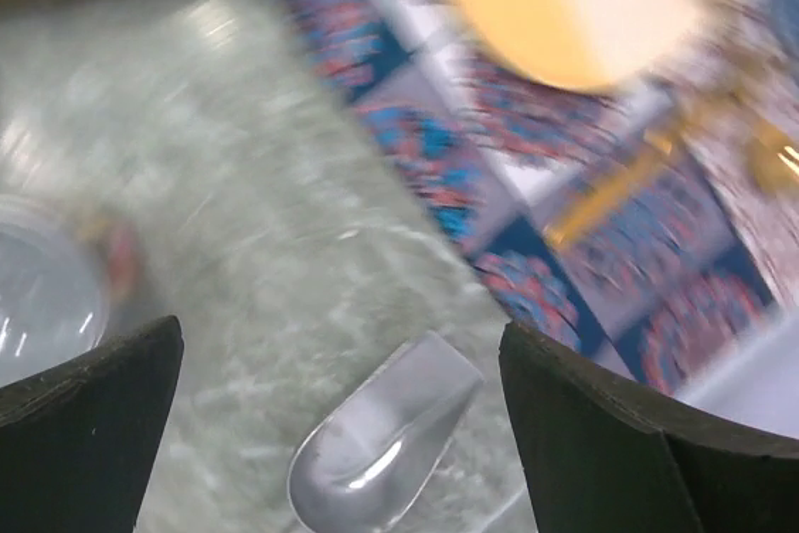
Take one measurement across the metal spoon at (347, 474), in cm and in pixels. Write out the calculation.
Physical span ≈ 7.6 cm
Endpoints: (309, 436), (396, 524)
Span in pixels = √((396 − 309)² + (524 − 436)²) = 124 px
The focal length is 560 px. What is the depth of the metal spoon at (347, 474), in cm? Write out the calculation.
Distance from the camera = focal length × physical span ÷ span in pixels = 560 × 7.6 ÷ 124 = 34.3 cm
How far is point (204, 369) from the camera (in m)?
0.34
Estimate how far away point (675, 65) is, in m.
0.35
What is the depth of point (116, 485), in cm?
11.2
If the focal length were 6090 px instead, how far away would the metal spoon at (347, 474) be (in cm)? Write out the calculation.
Distance from the camera = focal length × physical span ÷ span in pixels = 6090 × 7.6 ÷ 124 = 373.3 cm
